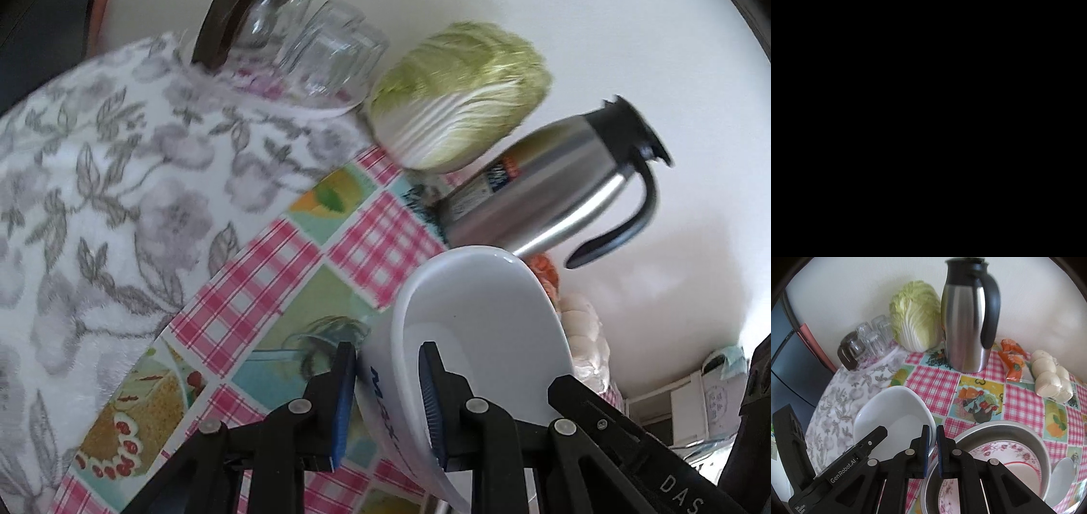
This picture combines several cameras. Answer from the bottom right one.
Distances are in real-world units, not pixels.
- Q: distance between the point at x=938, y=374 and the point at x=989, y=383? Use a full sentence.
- A string stretched from the point at x=938, y=374 to the point at x=989, y=383 would measure 5.3 inches.
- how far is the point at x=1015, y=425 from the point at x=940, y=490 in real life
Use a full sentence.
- The distance of the point at x=940, y=490 from the point at x=1015, y=425 is about 6.2 inches.
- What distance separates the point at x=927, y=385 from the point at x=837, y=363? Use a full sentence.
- As the crow flies, the point at x=927, y=385 to the point at x=837, y=363 is 52.1 inches.
